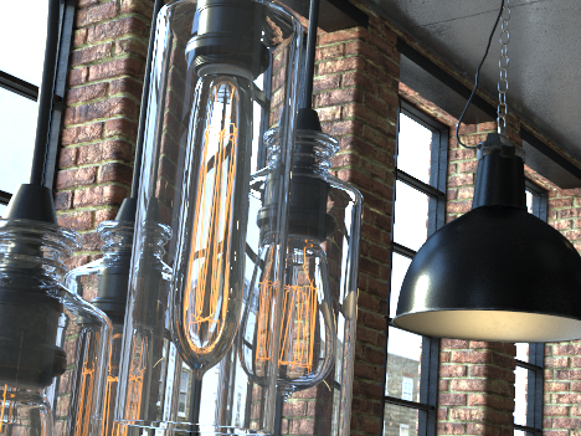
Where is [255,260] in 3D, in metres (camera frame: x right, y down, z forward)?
(-0.02, 0.02, 0.52)

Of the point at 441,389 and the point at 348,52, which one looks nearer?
the point at 348,52

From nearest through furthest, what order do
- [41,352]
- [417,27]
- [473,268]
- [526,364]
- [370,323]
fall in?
[41,352]
[473,268]
[370,323]
[417,27]
[526,364]

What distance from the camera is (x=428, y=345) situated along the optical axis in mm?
5131

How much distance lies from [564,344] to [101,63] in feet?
12.0

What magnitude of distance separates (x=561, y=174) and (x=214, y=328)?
571cm

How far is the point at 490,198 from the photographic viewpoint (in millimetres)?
2818

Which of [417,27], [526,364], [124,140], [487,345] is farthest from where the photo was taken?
[526,364]

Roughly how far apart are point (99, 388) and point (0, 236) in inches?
2.9

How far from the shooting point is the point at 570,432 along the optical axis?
5.92m

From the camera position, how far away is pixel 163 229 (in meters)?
0.52

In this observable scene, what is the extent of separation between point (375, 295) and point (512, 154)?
147 cm

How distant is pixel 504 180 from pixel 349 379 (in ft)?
7.42

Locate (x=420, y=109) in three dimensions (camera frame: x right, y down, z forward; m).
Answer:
(0.61, -0.51, 5.15)

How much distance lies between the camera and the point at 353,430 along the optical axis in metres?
4.03

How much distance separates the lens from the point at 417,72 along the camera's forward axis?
473 cm

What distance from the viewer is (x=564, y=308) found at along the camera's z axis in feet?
8.48

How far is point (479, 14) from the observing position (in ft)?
14.4

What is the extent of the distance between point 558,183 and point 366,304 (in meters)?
2.40

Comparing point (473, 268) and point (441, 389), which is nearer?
point (473, 268)

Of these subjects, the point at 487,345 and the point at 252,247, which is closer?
the point at 252,247

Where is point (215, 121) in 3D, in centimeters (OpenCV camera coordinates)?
(-4, -5, 53)

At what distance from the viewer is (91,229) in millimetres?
3134
